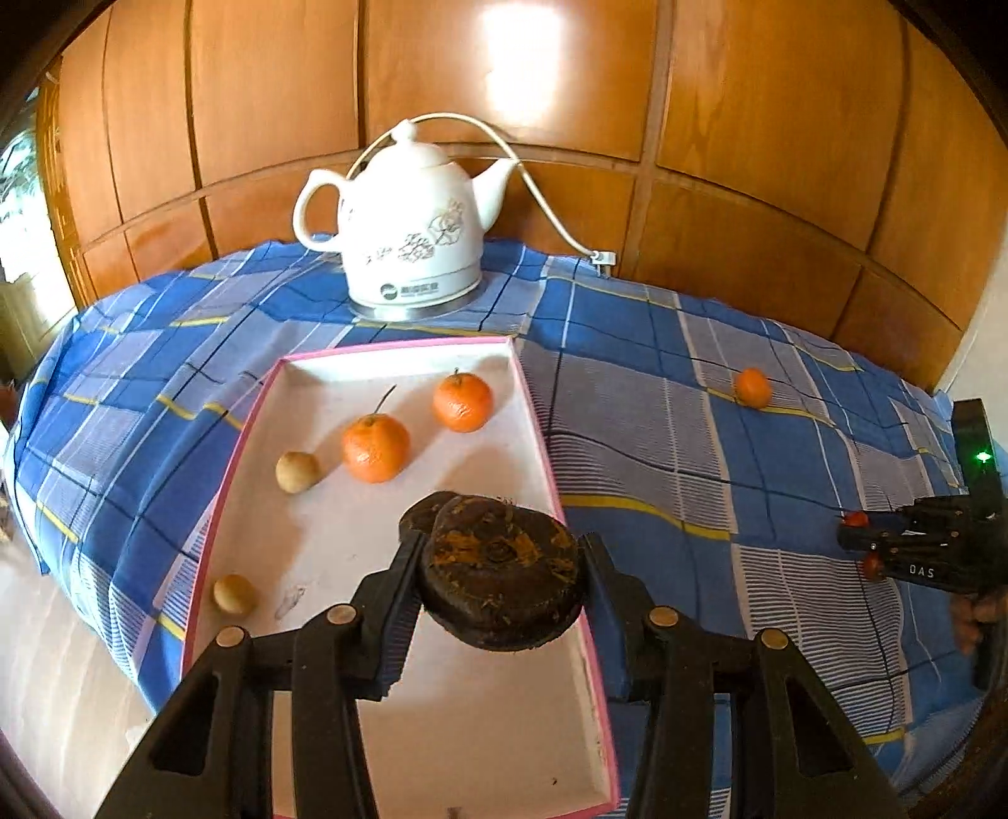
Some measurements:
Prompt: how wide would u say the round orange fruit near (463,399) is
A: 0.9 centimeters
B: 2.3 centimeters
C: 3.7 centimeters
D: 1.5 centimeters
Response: C

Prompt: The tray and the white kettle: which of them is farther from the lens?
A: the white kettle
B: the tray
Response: A

